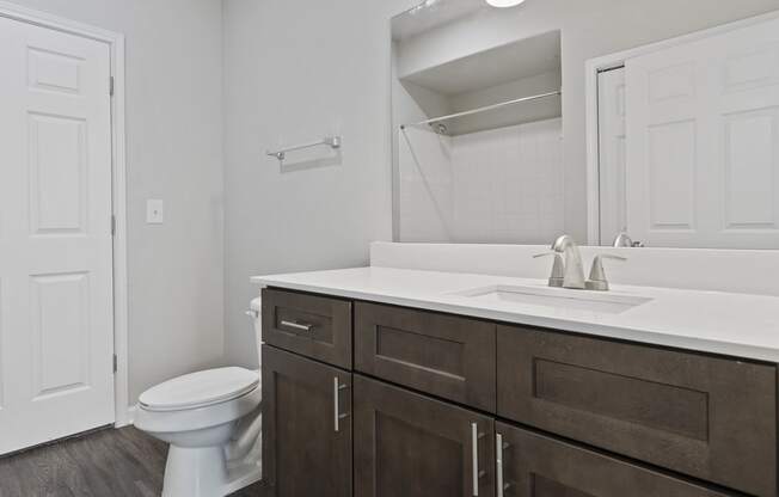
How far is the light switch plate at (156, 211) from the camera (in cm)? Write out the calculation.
Edges: (154, 198), (154, 224)
Actual size: about 12.8 cm
Size in pixels = 224 - 198 = 26 px
Focal length: about 480 px
Depth = focal length * actual size / size in pixels = 480 * 12.8 / 26 = 236.3 cm
